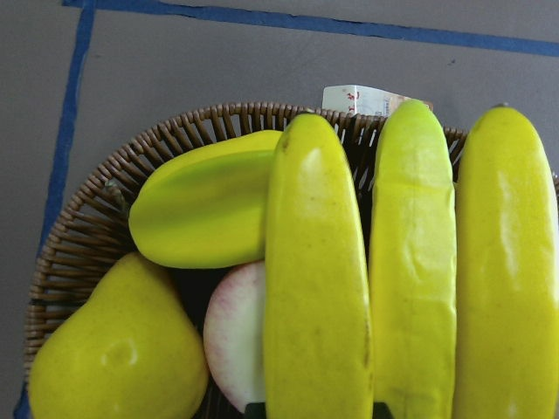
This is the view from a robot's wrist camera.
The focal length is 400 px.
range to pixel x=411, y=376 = 14.1 cm
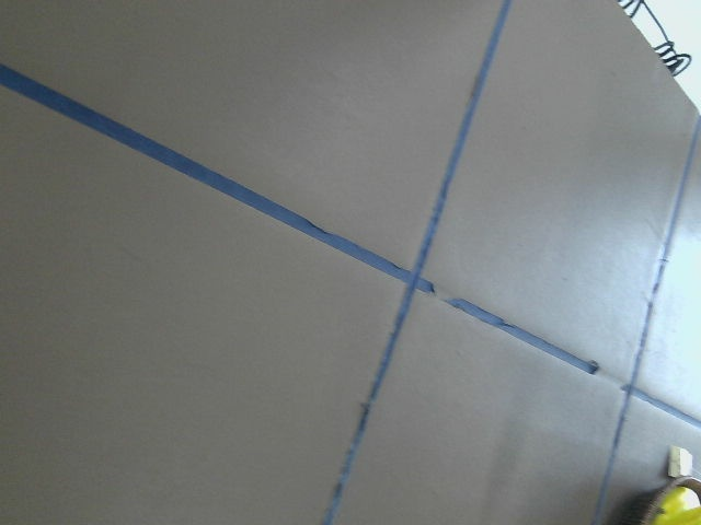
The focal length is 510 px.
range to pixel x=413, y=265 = 42.1 cm
